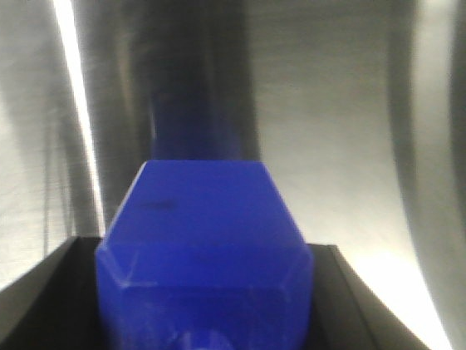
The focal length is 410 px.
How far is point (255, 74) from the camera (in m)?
0.179
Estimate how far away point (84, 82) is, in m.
0.178
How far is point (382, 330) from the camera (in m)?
0.075
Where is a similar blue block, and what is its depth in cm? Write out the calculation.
Position in the image: (204, 262)
Edge pixels: (97, 279), (311, 279)
Span in the image = 311 - 97 = 214 px
Real span ~ 4.2 cm
Depth = focal length * real span / span in the image = 410 * 4.2 / 214 = 8.0 cm
